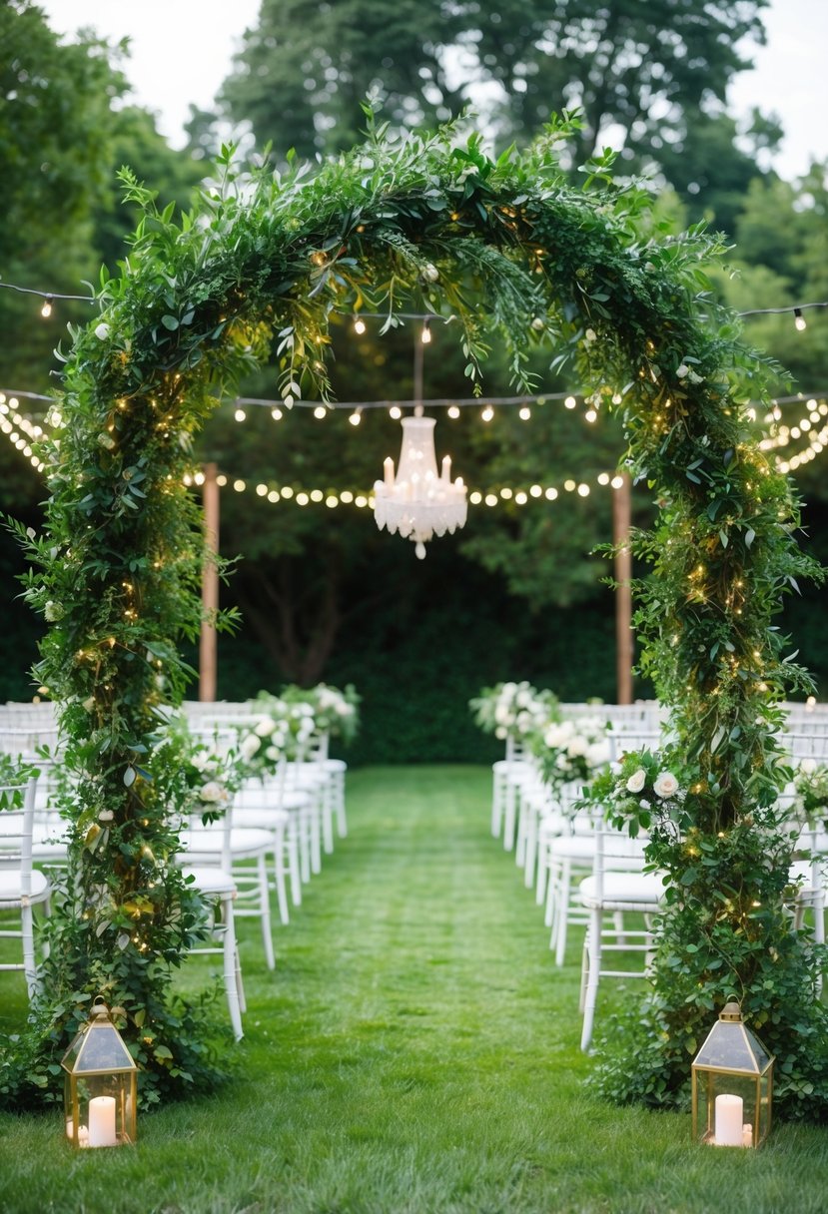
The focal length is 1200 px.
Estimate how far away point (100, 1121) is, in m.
3.400
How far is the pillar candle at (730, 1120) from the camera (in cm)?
341.8
